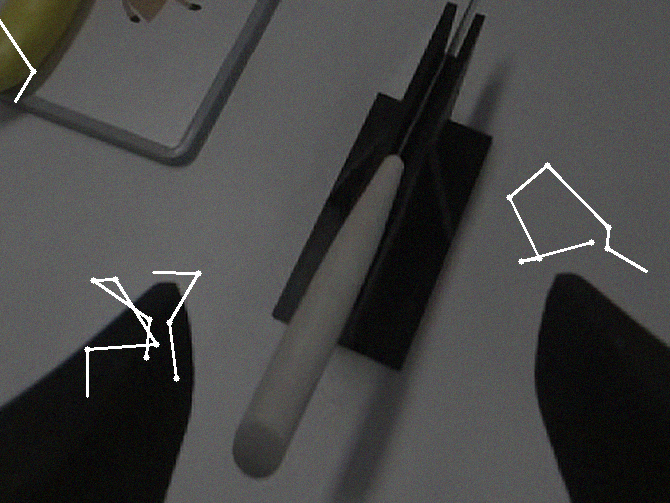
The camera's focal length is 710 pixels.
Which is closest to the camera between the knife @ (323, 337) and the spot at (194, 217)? The knife @ (323, 337).
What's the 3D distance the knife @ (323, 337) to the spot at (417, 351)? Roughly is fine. About 6 in.
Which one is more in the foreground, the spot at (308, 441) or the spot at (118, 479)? The spot at (118, 479).
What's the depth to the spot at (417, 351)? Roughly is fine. About 16 in.
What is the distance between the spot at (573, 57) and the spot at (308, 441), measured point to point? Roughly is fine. About 11 in.
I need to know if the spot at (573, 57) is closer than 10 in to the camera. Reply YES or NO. NO.
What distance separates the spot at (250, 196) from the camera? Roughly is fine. About 17 in.
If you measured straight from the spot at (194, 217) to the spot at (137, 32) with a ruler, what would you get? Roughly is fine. About 5 in.
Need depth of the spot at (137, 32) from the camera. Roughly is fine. About 18 in.
